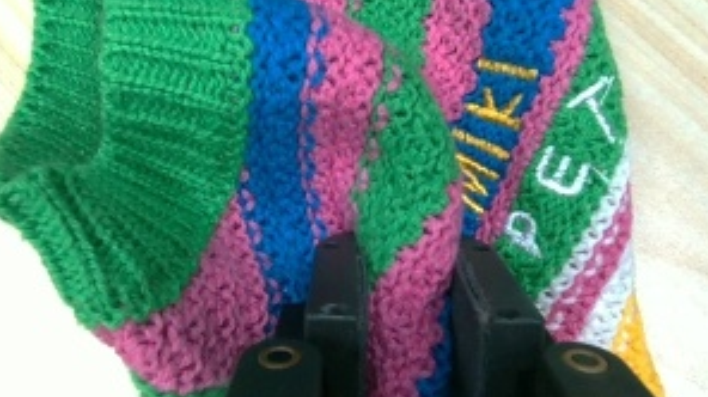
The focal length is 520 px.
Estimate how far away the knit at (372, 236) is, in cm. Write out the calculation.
True size ~ 10.6 cm
Endpoints: (25, 236), (630, 236)
Apparent size = 630 - 25 = 605 px
Depth = focal length * true size / apparent size = 520 * 10.6 / 605 = 9.1 cm
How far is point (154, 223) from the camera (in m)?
0.09
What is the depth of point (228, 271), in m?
0.09
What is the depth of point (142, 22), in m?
0.09
